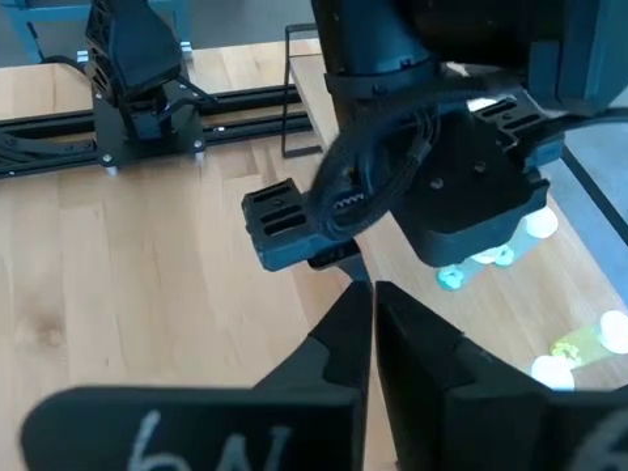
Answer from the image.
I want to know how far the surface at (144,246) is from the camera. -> 0.487m
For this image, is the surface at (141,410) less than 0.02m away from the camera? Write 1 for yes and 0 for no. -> 0
